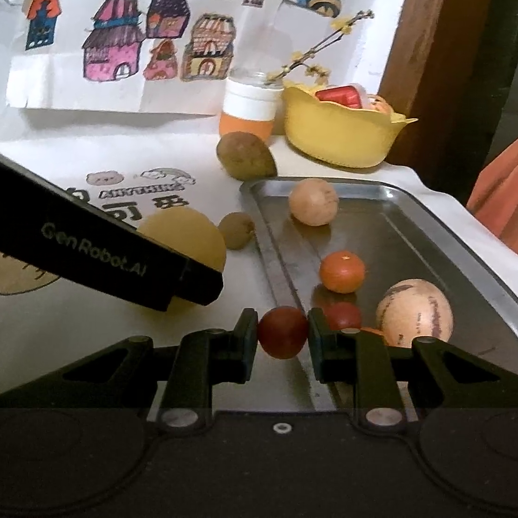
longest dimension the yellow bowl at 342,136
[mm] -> 166 mm.
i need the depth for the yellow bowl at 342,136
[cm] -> 46.6 cm.
